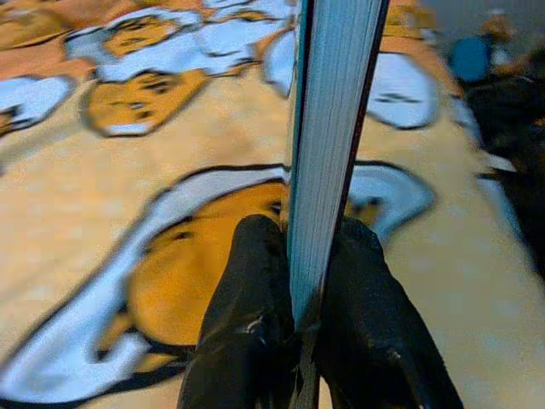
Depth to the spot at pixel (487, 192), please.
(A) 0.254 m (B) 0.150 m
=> A
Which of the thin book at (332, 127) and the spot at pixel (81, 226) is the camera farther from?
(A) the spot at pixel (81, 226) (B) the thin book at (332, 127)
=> A
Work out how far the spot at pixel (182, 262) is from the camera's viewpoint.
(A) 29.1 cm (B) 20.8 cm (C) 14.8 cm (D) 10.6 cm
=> B
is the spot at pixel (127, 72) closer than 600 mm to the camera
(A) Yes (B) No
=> A
